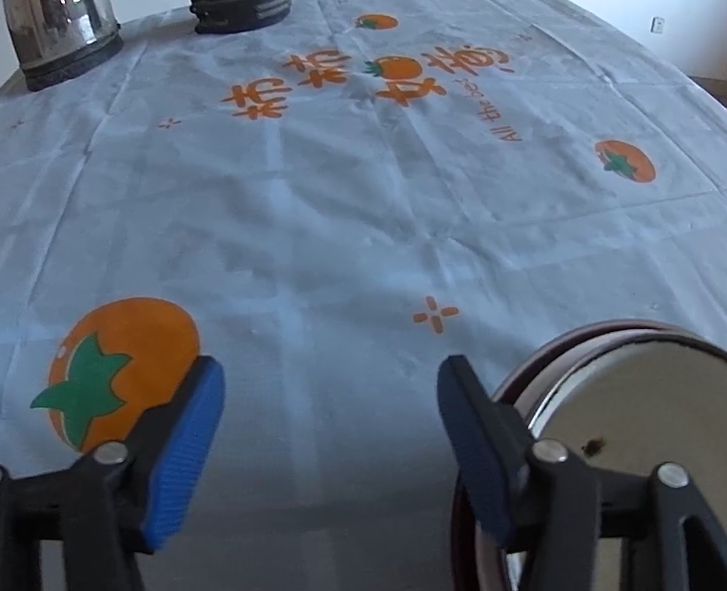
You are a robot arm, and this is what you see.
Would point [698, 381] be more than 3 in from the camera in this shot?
yes

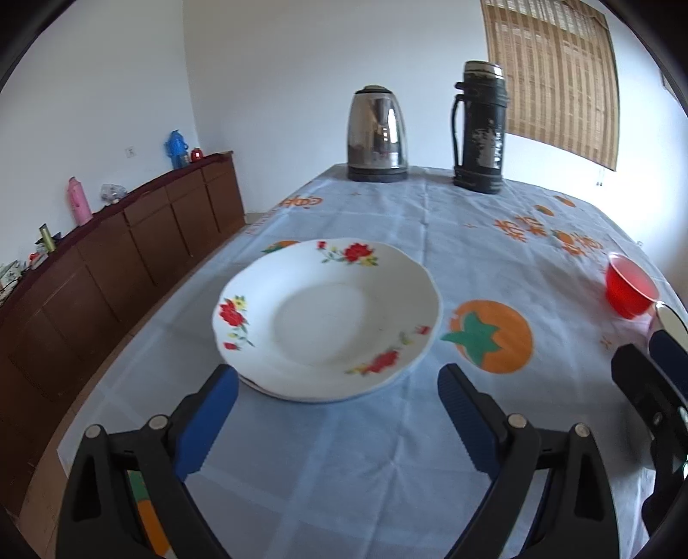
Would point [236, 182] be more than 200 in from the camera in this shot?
no

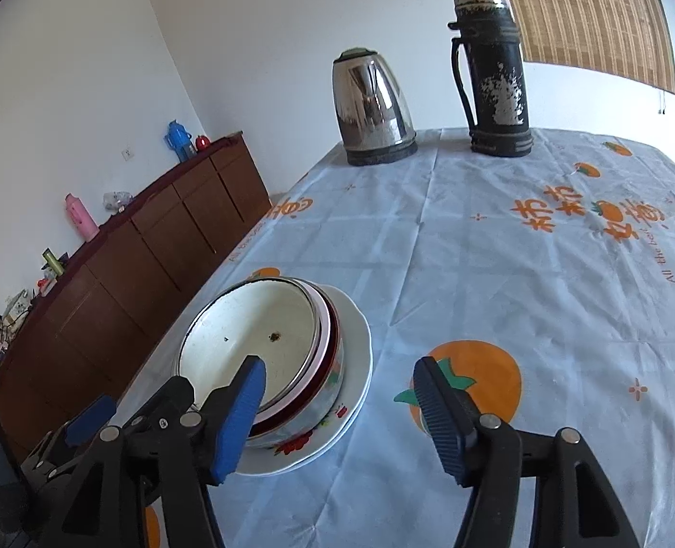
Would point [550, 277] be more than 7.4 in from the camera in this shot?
yes

